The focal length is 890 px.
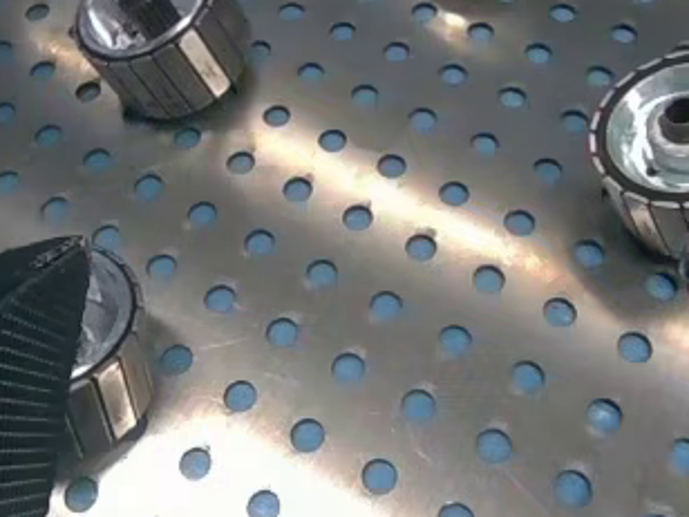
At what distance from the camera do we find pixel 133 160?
0.220 meters

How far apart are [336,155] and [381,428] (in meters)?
0.069

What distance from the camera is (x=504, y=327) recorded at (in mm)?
196

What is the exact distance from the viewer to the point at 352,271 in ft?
0.668

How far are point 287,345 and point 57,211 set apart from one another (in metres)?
0.068

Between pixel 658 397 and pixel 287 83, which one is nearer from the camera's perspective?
pixel 658 397

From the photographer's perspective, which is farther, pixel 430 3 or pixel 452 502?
pixel 430 3

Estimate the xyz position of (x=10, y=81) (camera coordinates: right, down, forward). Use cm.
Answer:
(-9.1, -4.8, 23.4)

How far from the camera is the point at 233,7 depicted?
0.221m

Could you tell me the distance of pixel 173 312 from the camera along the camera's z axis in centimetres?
19.9

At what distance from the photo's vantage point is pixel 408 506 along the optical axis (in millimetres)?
179

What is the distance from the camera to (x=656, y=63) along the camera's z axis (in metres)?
0.197

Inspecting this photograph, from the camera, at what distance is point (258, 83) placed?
0.759ft

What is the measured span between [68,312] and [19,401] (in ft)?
0.058

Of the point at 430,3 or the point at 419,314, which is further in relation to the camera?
the point at 430,3

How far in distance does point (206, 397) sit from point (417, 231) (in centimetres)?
6.1

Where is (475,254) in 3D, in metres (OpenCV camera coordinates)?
(0.029, -0.001, 0.205)

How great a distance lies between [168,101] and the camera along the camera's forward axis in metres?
0.217

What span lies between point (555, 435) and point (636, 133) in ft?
0.221

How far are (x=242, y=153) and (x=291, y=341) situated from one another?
0.053 m

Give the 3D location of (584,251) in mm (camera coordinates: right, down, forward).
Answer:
(54, -2, 205)
